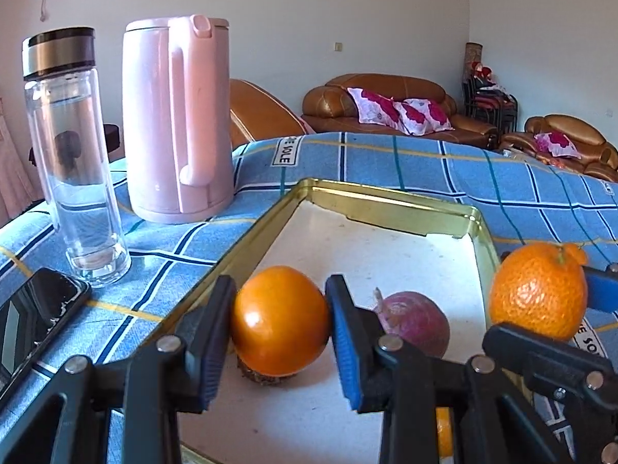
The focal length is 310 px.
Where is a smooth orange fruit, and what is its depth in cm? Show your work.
Position in the image: (280, 321)
Opposite edges: (230, 335), (329, 311)
Size in pixels = √((329 - 230)² + (335 - 311)²) = 102 px
Actual size ≈ 3.3 cm
Distance = focal length · actual size / size in pixels = 310 · 3.3 / 102 = 10.0 cm
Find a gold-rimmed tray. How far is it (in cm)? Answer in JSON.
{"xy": [392, 199], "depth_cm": 31.3}
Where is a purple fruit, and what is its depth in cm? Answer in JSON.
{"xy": [417, 326], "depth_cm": 14.6}
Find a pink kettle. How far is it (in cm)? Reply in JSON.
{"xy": [176, 121], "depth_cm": 28.9}
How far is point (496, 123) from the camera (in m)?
3.082
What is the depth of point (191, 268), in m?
0.269
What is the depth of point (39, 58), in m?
0.157
